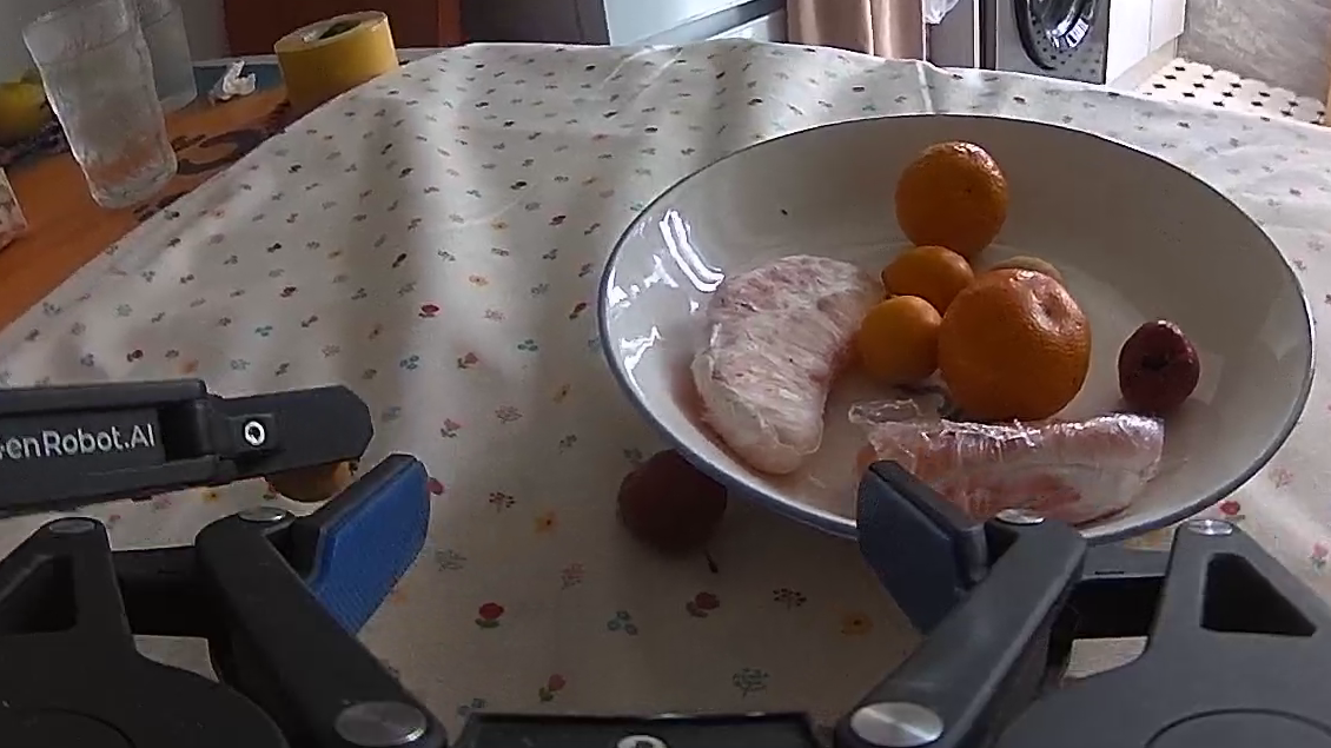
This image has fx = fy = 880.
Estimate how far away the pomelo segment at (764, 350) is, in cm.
23.9
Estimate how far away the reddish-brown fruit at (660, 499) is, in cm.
21.6
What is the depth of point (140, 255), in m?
0.39
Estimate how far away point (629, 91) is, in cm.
48.6
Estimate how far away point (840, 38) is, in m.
1.23
